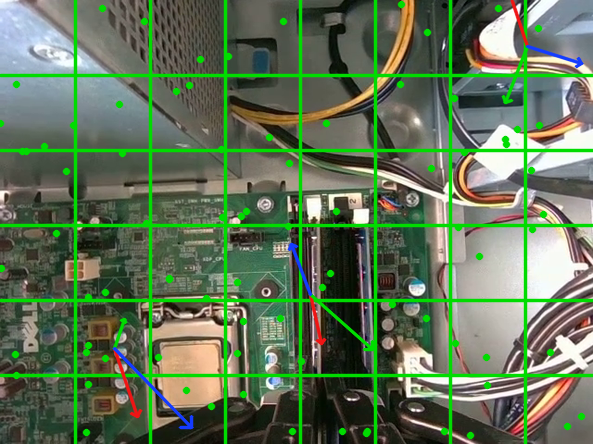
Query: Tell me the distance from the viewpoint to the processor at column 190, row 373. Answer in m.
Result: 0.178 meters
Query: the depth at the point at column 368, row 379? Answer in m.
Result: 0.164 meters
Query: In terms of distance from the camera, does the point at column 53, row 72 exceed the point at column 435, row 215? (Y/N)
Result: N
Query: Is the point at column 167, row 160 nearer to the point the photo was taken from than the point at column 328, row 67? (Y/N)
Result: Y
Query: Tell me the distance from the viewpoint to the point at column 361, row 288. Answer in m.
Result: 0.168 meters
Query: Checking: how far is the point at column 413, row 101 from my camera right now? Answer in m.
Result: 0.194 meters
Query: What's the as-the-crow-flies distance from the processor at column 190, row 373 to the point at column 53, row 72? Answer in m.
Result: 0.152 meters
